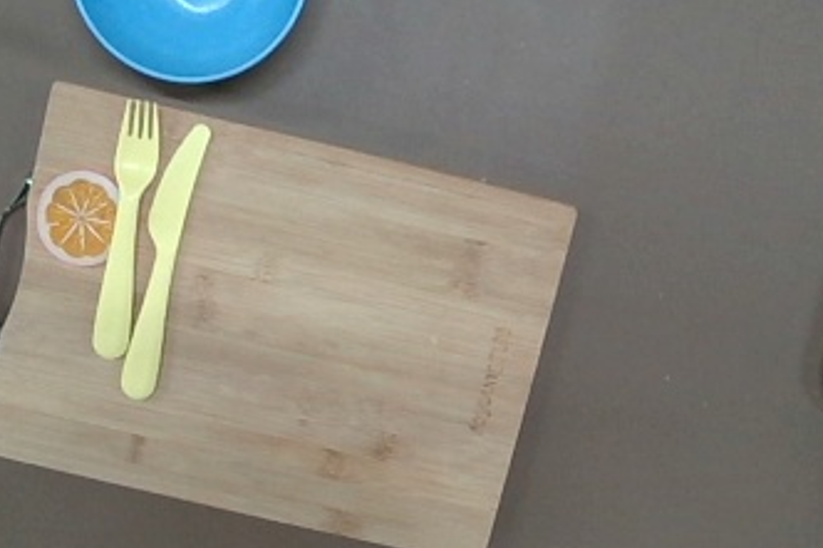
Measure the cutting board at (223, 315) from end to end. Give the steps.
True span: about 32.3 cm
Endpoints: (21, 266), (529, 390)
Span in pixels = sqrt((529 - 21)^2 + (390 - 266)^2) = 523 px
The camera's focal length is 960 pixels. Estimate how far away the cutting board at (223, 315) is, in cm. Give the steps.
Distance = focal length * true span / span in pixels = 960 * 32.3 / 523 = 59.3 cm
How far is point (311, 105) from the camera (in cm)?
59.6
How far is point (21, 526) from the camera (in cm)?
61.6
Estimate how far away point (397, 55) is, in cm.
59.4
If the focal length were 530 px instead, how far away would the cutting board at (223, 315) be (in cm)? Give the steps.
Distance = focal length * true span / span in pixels = 530 * 32.3 / 523 = 32.7 cm
